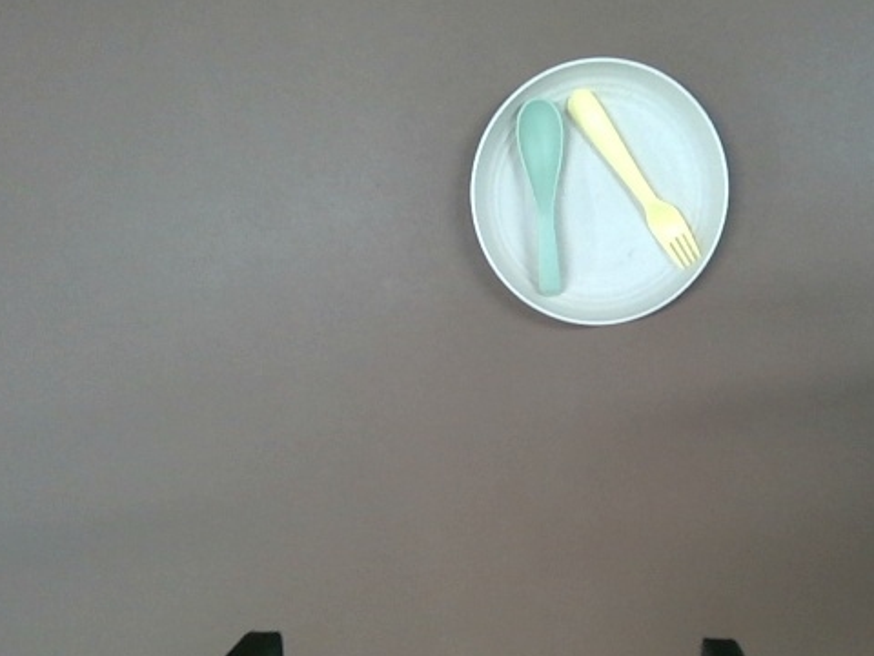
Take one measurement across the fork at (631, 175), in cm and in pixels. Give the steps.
Actual span ≈ 16.1 cm
Edge pixels: (573, 94), (694, 263)
Span in the image = √((694 − 573)² + (263 − 94)²) = 208 px
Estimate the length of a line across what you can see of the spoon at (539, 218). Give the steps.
Actual span ≈ 14.4 cm
Edge pixels: (539, 101), (539, 290)
Span in the image = 290 − 101 = 189 px
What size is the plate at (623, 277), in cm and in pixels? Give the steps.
Actual span ≈ 20.1 cm
Edge pixels: (599, 59), (599, 323)
Span in the image = 323 − 59 = 264 px
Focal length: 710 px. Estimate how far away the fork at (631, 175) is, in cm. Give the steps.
Distance from the camera = focal length × actual span / span in the image = 710 × 16.1 / 208 = 55.0 cm
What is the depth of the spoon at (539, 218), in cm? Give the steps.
Distance from the camera = focal length × actual span / span in the image = 710 × 14.4 / 189 = 54.1 cm
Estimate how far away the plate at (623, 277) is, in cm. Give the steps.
Distance from the camera = focal length × actual span / span in the image = 710 × 20.1 / 264 = 54.1 cm
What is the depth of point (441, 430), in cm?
61.7
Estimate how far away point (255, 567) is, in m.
0.65
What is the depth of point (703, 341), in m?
0.59
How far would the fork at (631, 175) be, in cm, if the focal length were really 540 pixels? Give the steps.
Distance from the camera = focal length × actual span / span in the image = 540 × 16.1 / 208 = 41.8 cm
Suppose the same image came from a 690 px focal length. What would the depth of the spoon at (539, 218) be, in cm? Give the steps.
Distance from the camera = focal length × actual span / span in the image = 690 × 14.4 / 189 = 52.6 cm
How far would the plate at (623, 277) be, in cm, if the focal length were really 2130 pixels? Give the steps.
Distance from the camera = focal length × actual span / span in the image = 2130 × 20.1 / 264 = 162.2 cm
